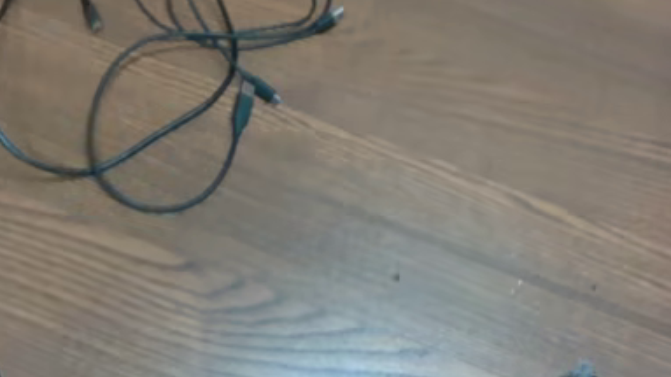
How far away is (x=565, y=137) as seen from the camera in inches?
21.55

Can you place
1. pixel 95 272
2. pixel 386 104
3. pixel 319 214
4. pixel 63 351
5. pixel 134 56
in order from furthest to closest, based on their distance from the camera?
pixel 386 104, pixel 134 56, pixel 319 214, pixel 95 272, pixel 63 351

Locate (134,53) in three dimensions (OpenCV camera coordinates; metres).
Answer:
(-0.176, -0.118, 0.484)

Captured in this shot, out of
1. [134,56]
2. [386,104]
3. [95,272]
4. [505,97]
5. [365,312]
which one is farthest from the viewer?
[505,97]

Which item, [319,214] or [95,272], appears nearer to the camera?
[95,272]

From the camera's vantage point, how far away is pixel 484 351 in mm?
422

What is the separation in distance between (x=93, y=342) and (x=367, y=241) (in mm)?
210

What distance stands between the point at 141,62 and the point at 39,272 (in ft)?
0.659

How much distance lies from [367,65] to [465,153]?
0.122m

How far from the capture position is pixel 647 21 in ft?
2.188

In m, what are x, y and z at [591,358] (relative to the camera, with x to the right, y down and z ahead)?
(0.190, 0.127, 0.439)

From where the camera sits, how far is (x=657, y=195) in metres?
0.537

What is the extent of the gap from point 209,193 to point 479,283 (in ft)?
0.720

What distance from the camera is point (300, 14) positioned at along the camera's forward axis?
553mm

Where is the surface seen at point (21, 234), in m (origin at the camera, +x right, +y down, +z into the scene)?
(-0.222, 0.032, 0.384)

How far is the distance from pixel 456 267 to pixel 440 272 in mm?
14

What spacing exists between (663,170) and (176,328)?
1.517ft

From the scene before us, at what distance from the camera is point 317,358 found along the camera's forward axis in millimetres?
391

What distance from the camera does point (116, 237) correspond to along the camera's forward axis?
0.399m

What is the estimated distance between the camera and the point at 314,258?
42.7 cm

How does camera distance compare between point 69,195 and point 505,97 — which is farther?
point 505,97

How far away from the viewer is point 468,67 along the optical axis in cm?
56.7

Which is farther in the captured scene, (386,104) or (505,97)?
(505,97)
